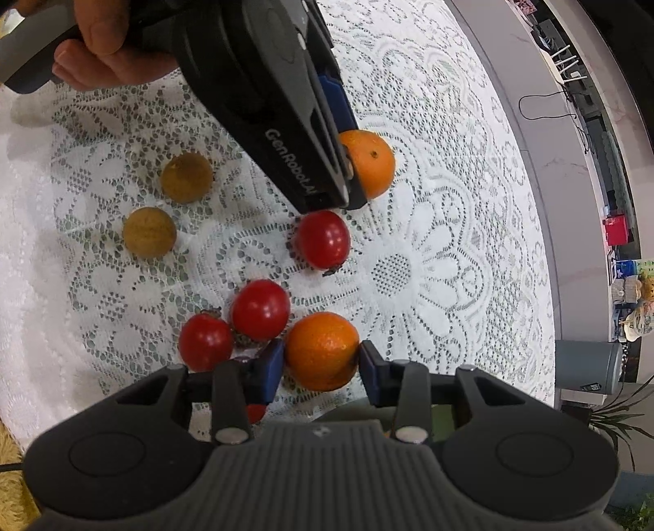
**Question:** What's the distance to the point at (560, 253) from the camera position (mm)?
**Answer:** 1196 millimeters

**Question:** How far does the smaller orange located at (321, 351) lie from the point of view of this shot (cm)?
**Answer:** 13.7 centimeters

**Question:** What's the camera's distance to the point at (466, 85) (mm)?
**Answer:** 293 millimeters

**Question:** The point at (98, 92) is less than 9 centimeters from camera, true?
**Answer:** no

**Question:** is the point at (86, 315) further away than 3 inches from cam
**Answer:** yes

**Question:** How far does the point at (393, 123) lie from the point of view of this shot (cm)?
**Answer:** 22.8 centimeters

